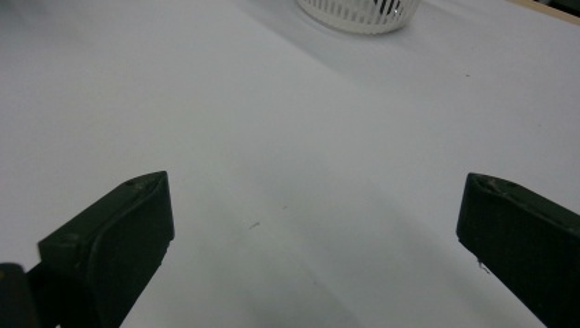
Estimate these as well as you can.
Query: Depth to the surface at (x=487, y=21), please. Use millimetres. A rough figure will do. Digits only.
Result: 304
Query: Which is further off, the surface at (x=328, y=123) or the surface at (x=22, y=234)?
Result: surface at (x=328, y=123)
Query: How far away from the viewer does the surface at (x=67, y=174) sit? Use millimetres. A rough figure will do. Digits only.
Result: 169
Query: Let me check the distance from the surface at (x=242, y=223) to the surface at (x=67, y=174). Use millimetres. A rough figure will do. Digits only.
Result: 106
